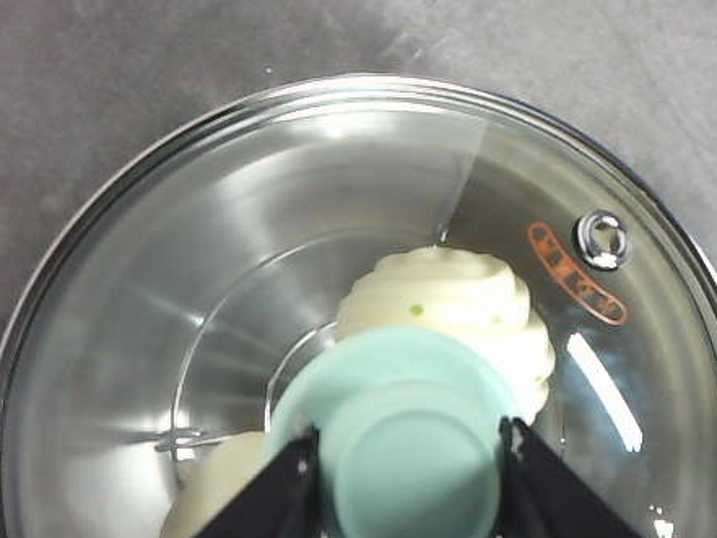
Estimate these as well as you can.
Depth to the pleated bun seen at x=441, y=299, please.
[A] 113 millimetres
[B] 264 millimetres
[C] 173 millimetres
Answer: [C] 173 millimetres
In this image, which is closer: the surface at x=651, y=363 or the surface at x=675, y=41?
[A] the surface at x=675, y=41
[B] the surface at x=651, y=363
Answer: [B] the surface at x=651, y=363
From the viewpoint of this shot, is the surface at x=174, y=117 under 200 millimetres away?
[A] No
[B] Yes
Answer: [A] No
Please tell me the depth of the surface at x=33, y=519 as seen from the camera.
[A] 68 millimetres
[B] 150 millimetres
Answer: [B] 150 millimetres
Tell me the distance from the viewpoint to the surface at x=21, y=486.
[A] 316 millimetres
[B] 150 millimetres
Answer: [B] 150 millimetres
